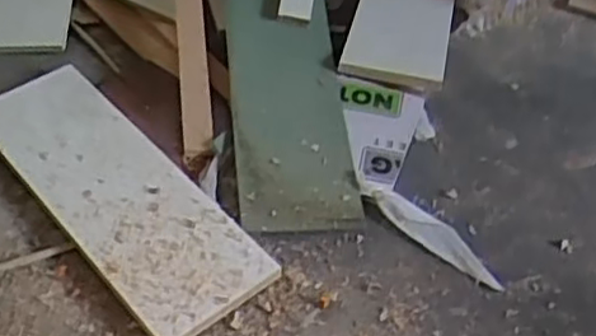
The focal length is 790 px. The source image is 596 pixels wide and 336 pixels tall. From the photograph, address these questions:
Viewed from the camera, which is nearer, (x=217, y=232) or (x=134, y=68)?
(x=217, y=232)

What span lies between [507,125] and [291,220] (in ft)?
1.169

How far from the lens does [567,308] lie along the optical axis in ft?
3.065

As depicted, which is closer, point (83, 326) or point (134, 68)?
point (83, 326)

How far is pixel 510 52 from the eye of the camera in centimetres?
120.0

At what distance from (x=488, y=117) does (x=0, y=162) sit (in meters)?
0.679

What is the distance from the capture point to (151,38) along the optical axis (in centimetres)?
123.0

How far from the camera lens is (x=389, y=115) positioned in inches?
43.22

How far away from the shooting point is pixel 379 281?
37.30 inches

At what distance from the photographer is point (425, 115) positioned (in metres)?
1.104

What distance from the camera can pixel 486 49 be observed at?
3.961 ft

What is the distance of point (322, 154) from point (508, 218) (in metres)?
0.252

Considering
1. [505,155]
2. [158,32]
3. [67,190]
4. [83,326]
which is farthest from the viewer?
[158,32]

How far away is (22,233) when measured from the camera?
38.86 inches

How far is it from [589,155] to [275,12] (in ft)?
1.583

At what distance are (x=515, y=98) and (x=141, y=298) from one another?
602 millimetres

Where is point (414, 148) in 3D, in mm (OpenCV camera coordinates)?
(155, -26, 1064)

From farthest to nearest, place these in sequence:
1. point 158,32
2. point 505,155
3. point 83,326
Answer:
point 158,32 → point 505,155 → point 83,326

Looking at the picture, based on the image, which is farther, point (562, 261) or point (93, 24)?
point (93, 24)

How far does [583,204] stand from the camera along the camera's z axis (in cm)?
103.1

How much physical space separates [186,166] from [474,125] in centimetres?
40.4

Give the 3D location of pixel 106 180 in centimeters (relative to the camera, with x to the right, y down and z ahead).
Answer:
(-24.8, 1.6, 101.5)

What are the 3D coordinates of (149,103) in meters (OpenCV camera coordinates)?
(-0.214, -0.092, 1.132)
